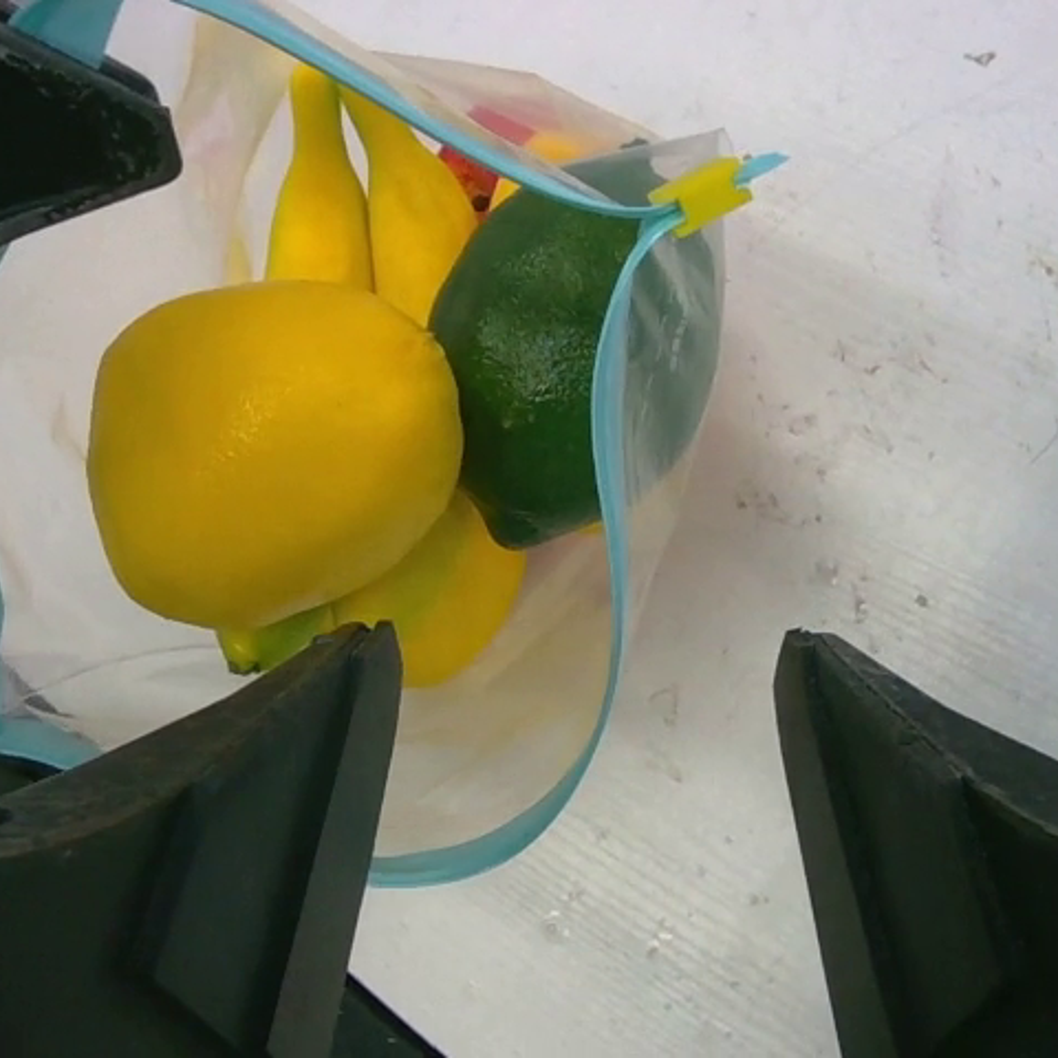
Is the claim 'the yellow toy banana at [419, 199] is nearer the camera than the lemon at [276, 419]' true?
No
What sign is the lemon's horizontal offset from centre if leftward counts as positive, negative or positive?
Positive
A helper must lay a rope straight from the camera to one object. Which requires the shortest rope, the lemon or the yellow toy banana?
The lemon
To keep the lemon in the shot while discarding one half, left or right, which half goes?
Right
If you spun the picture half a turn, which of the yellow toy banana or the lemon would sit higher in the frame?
The lemon
